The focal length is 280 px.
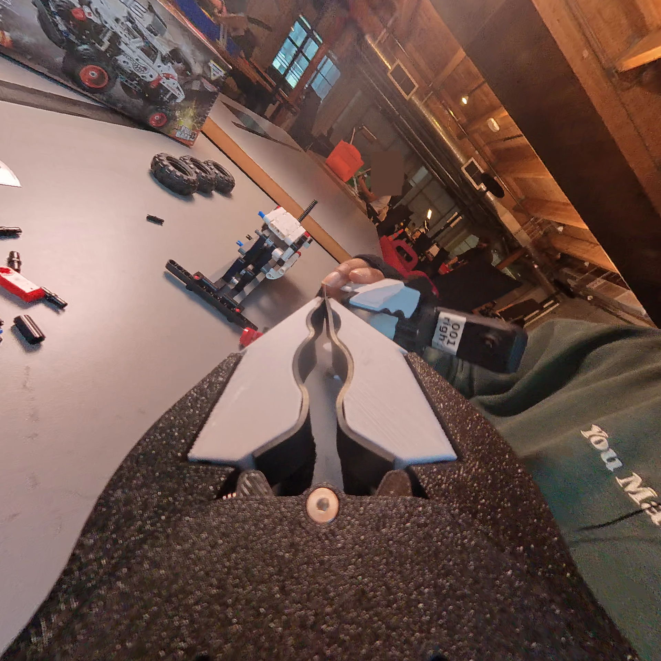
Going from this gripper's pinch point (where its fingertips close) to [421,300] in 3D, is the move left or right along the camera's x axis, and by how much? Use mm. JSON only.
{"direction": "right", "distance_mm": 84}

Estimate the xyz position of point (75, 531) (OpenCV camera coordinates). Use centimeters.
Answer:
(-11.2, 8.9, 12.2)

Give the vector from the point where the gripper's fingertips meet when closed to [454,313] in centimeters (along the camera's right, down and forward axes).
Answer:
(12.6, -0.3, 12.9)

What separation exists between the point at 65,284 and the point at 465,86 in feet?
21.57

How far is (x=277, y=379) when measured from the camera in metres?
0.09

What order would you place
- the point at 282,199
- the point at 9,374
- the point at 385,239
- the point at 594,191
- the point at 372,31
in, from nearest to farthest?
the point at 9,374 < the point at 282,199 < the point at 385,239 < the point at 594,191 < the point at 372,31

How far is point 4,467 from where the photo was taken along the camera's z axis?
120 millimetres

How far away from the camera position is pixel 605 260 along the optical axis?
472.8 cm

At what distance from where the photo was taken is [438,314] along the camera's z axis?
0.29 metres

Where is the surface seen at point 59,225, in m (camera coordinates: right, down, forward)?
(-0.208, -0.081, 0.213)

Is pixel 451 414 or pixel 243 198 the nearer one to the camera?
pixel 451 414

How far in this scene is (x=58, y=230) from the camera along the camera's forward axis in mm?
211

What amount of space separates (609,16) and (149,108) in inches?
173.63

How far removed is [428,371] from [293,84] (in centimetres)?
571.8

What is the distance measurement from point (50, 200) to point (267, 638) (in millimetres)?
319

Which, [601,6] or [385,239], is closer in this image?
[385,239]

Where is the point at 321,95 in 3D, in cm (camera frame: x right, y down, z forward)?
(-14.6, -390.4, 460.8)

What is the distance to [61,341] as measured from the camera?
16.6cm

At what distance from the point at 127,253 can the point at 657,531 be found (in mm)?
455

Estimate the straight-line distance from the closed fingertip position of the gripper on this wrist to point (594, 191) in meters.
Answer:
4.96

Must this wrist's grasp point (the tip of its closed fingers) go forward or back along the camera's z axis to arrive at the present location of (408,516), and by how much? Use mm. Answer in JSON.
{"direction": "back", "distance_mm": 102}

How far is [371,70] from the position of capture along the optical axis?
478.6 cm

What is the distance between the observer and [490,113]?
4.80 meters

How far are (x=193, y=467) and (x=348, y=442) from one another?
3.7 cm

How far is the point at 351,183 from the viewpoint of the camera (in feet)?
11.03

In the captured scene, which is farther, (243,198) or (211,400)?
(243,198)

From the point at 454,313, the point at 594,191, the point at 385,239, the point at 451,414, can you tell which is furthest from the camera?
the point at 594,191
